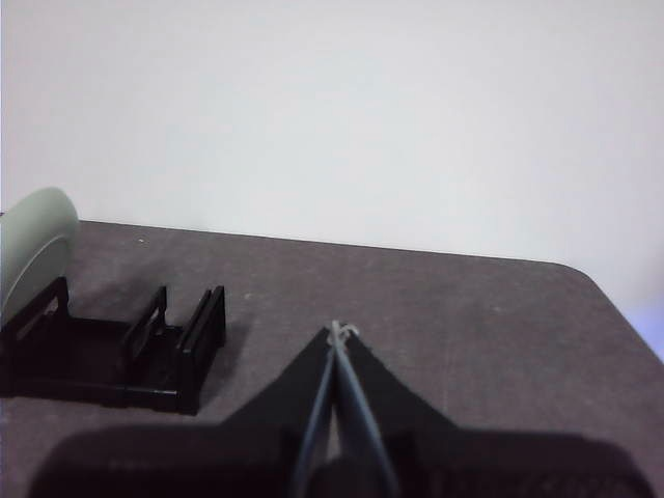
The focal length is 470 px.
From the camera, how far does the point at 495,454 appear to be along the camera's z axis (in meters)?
0.055

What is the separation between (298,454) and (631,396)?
58.2 cm

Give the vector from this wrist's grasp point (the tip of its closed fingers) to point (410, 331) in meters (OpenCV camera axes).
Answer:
(0.091, 0.084, 0.475)

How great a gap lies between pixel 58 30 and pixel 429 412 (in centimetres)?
82.4

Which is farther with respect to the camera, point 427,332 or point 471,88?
point 471,88

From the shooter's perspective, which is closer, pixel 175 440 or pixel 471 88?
pixel 175 440

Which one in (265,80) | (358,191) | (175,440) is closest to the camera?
(175,440)

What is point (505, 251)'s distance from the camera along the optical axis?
32.08 inches

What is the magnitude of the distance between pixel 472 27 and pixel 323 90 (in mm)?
231

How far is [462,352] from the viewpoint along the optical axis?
578 mm

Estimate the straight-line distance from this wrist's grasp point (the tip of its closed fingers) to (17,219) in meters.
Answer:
0.380

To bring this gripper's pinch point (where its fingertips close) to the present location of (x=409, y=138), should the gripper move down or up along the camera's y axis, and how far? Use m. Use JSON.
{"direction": "up", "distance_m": 0.198}

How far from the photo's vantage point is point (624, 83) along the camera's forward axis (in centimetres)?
68.8

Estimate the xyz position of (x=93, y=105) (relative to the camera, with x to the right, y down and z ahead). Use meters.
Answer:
(-0.387, -0.224, 0.739)

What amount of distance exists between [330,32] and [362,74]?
0.241 feet

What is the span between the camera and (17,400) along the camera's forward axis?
0.454m

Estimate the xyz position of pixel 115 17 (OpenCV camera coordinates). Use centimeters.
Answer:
(-32.6, -33.5, 68.2)

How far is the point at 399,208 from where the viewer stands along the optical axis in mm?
791

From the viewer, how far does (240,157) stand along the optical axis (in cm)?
76.4

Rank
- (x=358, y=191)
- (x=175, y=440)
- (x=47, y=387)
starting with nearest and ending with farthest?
1. (x=175, y=440)
2. (x=47, y=387)
3. (x=358, y=191)

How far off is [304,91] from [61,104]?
38.5 cm

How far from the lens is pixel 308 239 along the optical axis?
0.823 meters

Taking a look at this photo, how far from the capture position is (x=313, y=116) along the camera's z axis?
2.398 feet

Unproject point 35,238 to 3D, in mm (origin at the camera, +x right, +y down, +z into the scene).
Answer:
(-268, -8, 413)

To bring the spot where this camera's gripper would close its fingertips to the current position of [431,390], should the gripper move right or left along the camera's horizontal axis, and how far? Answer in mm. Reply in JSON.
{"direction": "right", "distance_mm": 100}

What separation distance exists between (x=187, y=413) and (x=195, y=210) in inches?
16.91
